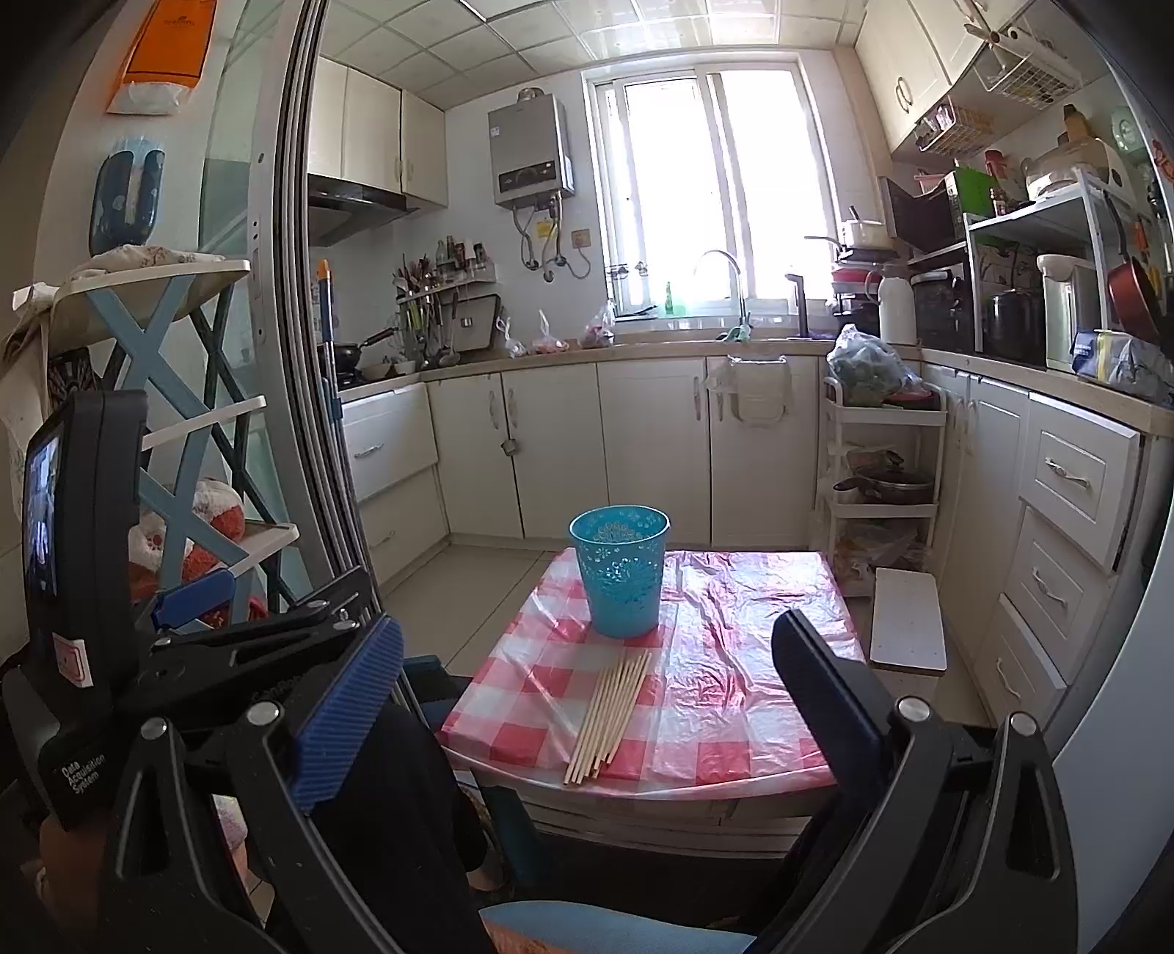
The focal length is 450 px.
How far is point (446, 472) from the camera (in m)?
1.813
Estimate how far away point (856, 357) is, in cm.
101.6
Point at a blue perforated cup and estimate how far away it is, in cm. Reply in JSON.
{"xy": [617, 555], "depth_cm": 55.8}
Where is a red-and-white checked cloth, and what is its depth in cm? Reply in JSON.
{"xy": [715, 726], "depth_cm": 42.9}
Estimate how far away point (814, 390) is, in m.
1.283
